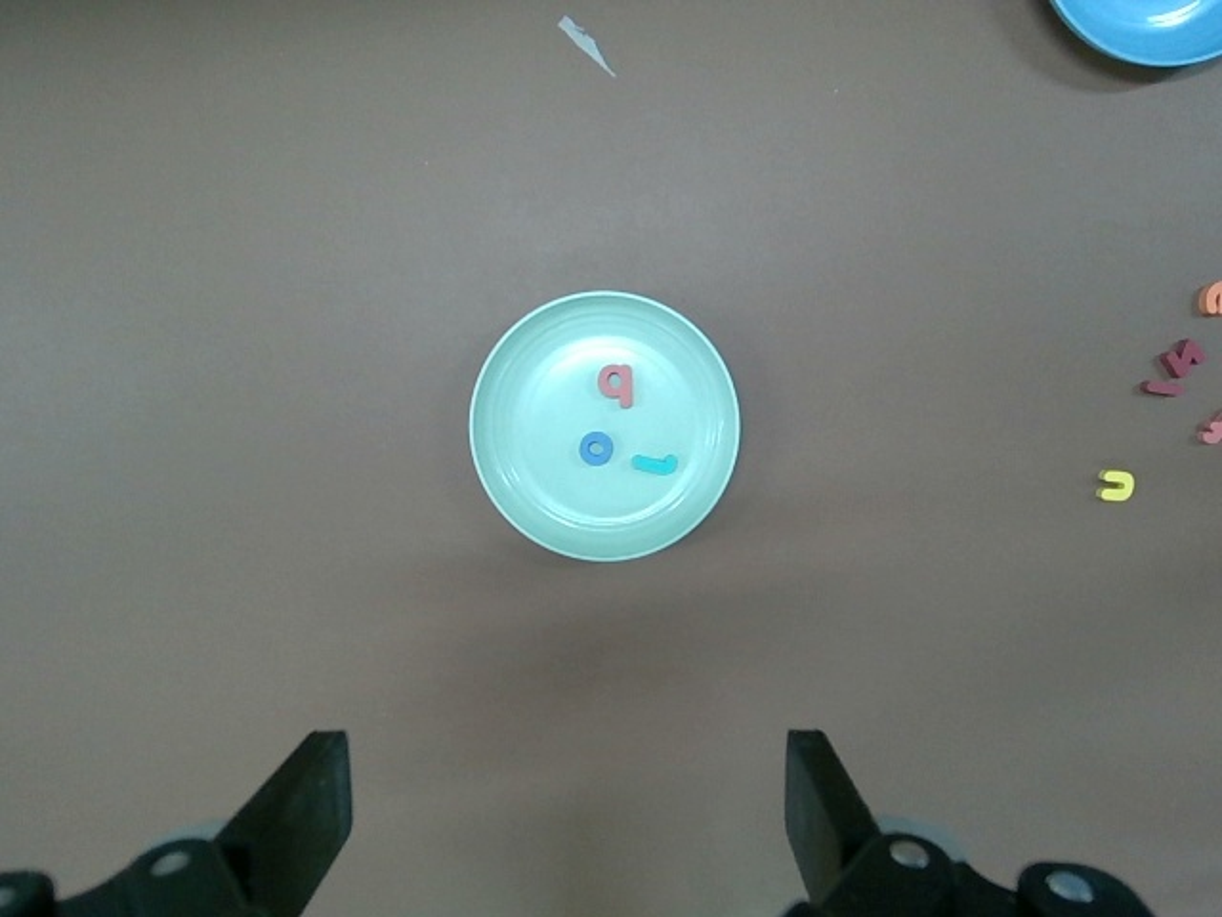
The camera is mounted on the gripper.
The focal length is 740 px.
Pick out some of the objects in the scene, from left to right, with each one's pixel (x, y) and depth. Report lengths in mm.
mint green plate: [604, 426], 562 mm
pink letter: [615, 381], 556 mm

